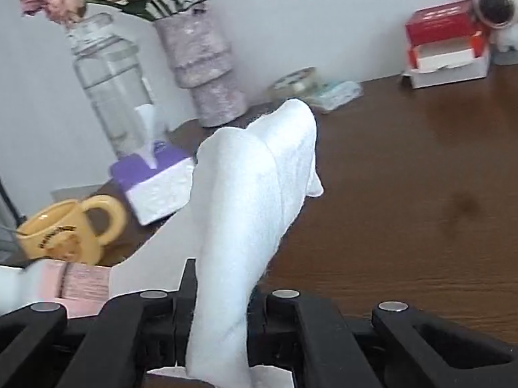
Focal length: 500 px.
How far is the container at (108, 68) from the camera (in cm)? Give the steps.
Actual size: about 9.5 cm
Edges: (88, 96), (141, 70)
Size in pixels = sqrt((141 - 88)^2 + (96 - 70)^2) = 59 px
Distance from the camera = focal length * actual size / size in pixels = 500 * 9.5 / 59 = 80.5 cm
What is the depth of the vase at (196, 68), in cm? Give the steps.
Actual size: about 11.3 cm
Edges: (175, 78), (230, 54)
Size in pixels = sqrt((230 - 175)^2 + (78 - 54)^2) = 60 px
Distance from the camera = focal length * actual size / size in pixels = 500 * 11.3 / 60 = 94.2 cm
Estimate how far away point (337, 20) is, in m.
0.845
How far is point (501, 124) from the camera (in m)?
0.499
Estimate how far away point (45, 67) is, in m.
1.334
